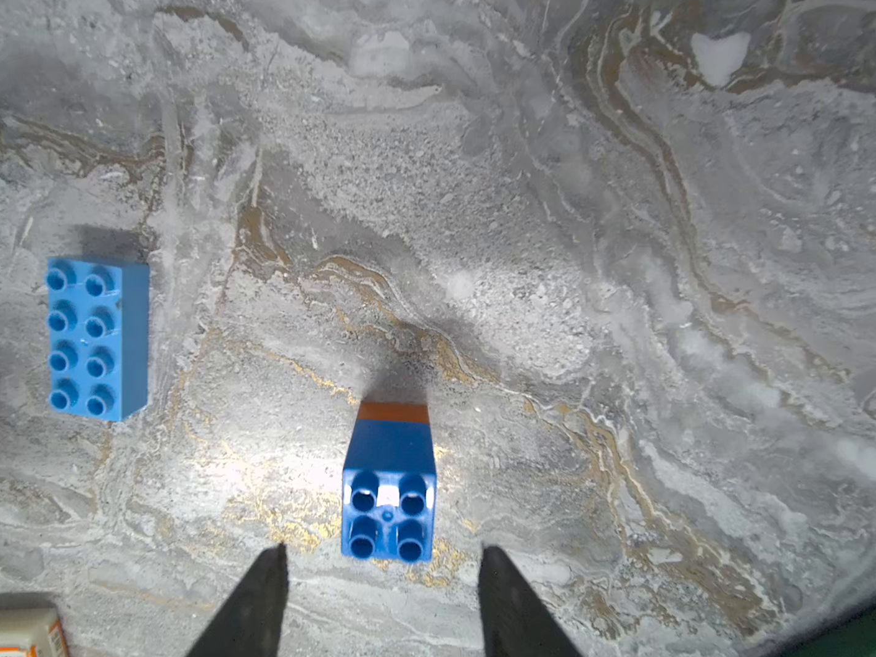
**Question:** Would lining up on the blue toy block at (96, 290) mean heading right?
A) No B) Yes
**Answer:** A)

**Question:** Vertical misalignment, gripper frame, to the blue toy block at (96, 290): how much and which way?
A) up 2.8 centimeters B) down 2.8 centimeters
**Answer:** A)

